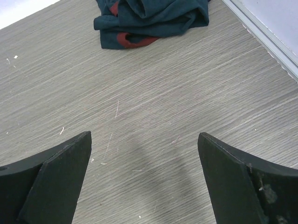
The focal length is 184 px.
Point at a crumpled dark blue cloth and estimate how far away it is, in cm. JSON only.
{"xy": [151, 21], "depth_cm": 27.5}
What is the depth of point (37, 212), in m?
0.077
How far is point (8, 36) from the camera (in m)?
0.392
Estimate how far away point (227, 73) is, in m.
0.262
